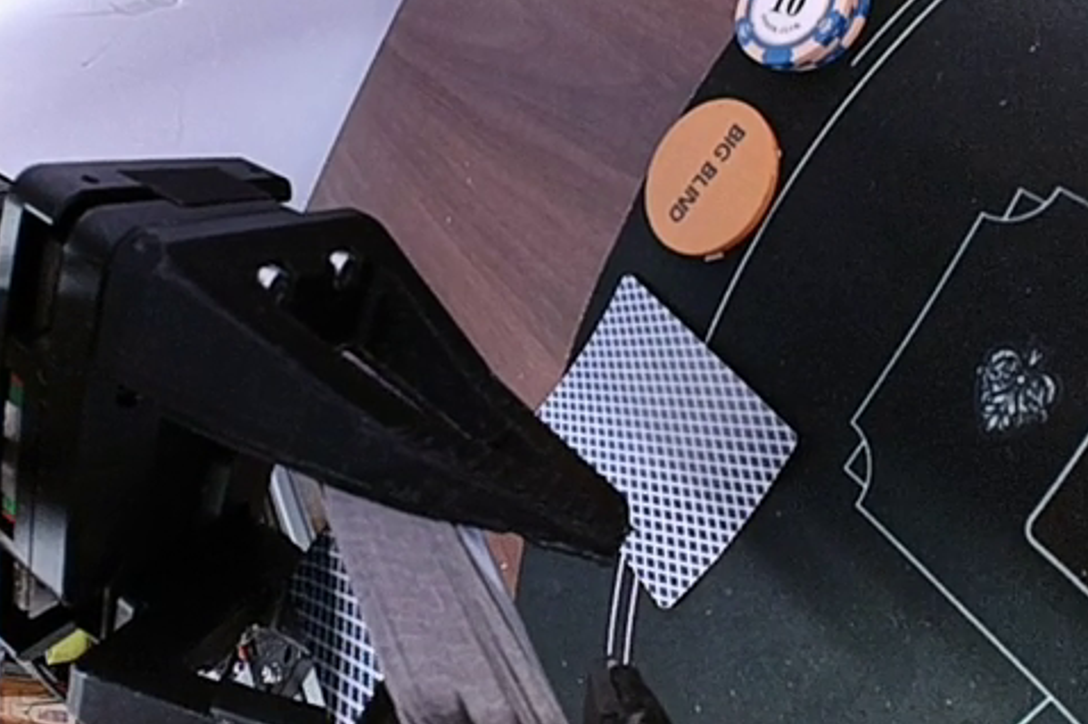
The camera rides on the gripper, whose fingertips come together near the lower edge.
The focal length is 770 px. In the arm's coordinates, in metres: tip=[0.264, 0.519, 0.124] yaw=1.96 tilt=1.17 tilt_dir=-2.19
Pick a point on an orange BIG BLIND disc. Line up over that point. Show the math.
Orange BIG BLIND disc: pixel (713, 167)
Spot straight below the gripper: (871, 650)
Error right in the image ≈ -0.019 m
Error up in the image ≈ 0.138 m
Image right, in the arm's axes = (cos(yaw), sin(yaw)) = (cos(1.96), sin(1.96)) = (-0.379, 0.925)
Image up, in the arm's axes = (-sin(yaw), cos(yaw)) = (-0.925, -0.379)
Move = error right * image right + error up * image up = -0.019 * (-0.379, 0.925) + 0.138 * (-0.925, -0.379) = (-0.120, -0.070) m
New position = tip + move = (0.264, 0.519) + (-0.120, -0.070) = (0.144, 0.449) m
Distance to move = sqrt((-0.120)^2 + (-0.070)^2) = 0.139 m
Lined up to begin with (within 0.02 m)? 0.139 >= 0.02, so no
